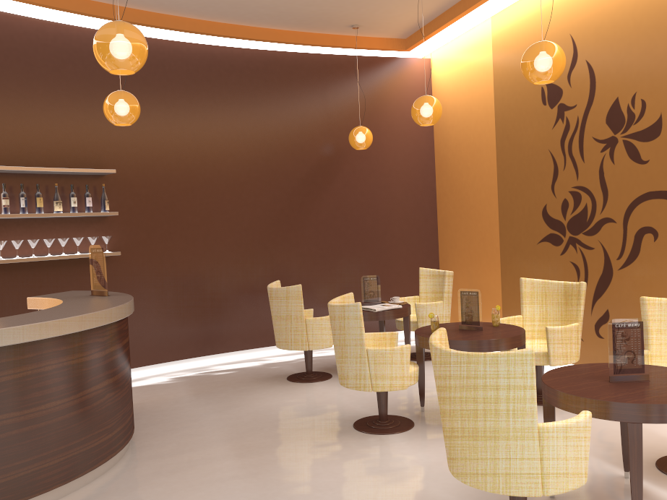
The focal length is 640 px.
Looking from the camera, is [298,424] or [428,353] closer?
[298,424]

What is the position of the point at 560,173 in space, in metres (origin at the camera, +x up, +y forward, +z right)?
(0.76, 6.36, 2.24)

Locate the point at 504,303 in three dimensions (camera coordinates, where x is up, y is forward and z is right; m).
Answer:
(-0.61, 7.42, 1.98)

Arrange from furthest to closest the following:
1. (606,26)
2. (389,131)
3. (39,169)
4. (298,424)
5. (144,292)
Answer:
(389,131)
(144,292)
(39,169)
(606,26)
(298,424)

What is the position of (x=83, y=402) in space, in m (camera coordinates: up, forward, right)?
(-0.96, 4.02, -1.58)

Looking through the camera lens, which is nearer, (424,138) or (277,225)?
(277,225)

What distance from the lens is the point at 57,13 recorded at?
650 centimetres

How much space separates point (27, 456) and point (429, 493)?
2332 millimetres

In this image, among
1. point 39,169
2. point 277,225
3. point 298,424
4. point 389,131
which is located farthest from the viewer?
point 389,131

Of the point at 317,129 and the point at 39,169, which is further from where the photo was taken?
the point at 317,129

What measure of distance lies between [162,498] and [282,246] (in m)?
4.55

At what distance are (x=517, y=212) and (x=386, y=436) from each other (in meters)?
3.36

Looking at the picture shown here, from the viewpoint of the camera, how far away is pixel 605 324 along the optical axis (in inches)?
232

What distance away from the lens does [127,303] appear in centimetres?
457

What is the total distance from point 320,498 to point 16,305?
4021mm

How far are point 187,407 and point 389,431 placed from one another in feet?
6.52

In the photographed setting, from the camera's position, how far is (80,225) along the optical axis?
671 centimetres

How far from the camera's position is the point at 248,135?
7861 mm

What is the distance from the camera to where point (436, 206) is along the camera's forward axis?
887 cm

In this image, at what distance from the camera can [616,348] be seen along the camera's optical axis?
3.41m

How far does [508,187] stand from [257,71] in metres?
3.34

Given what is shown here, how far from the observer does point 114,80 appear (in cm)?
696

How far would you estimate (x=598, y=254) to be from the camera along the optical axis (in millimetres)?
5916
